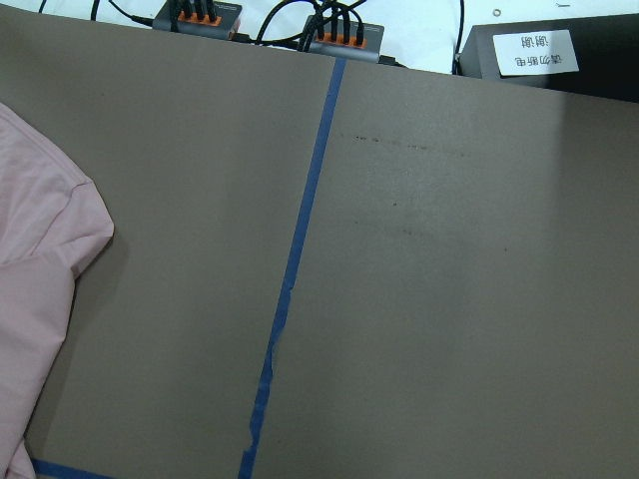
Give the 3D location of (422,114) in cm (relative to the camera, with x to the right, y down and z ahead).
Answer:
(9.4, -11.4, 42.4)

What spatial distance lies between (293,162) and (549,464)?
32.0cm

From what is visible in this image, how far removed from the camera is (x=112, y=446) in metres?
0.36

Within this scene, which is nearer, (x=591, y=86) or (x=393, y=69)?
(x=393, y=69)

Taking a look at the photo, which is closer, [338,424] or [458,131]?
[338,424]

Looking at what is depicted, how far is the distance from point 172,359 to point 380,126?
0.893 feet

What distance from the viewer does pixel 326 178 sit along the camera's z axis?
0.41m

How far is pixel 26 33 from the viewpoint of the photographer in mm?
461

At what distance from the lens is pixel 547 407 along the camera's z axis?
359mm

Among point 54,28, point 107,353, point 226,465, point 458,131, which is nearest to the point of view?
point 226,465

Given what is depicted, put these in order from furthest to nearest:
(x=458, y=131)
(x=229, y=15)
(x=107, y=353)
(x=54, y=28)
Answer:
(x=229, y=15) > (x=54, y=28) > (x=458, y=131) > (x=107, y=353)

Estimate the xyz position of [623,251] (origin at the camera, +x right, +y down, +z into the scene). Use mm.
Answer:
(254, 12, 387)

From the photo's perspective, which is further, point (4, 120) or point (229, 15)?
point (229, 15)

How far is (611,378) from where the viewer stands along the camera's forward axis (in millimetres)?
363

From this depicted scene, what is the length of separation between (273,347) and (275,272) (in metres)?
0.06

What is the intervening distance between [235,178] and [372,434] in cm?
24.5

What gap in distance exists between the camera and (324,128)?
0.42 m

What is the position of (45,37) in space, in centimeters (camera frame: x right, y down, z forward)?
(-27.5, -20.1, 45.9)

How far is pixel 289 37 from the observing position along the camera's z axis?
0.53 meters

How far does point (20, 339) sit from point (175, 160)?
0.20 meters

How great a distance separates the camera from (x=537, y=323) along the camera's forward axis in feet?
1.23

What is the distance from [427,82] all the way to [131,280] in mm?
322

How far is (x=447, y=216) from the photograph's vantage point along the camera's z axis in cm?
40.0
